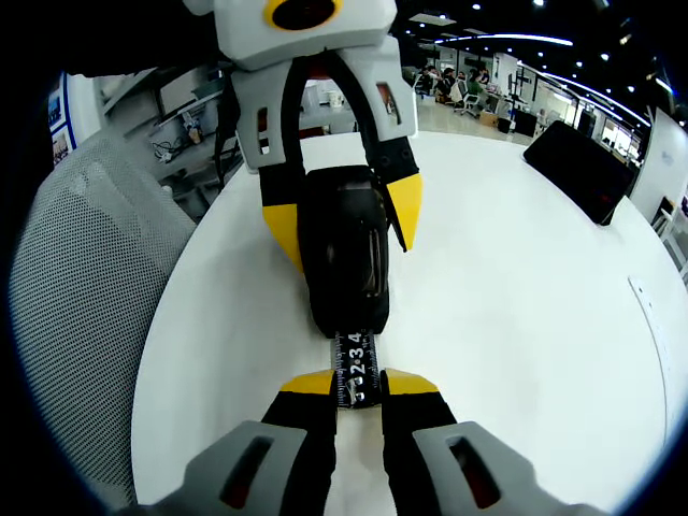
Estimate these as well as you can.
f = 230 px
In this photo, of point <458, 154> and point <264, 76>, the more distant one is point <458, 154>.
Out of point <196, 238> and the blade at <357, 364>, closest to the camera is the blade at <357, 364>.
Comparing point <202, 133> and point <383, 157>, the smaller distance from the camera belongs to point <383, 157>.
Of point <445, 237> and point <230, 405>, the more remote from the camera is point <445, 237>.
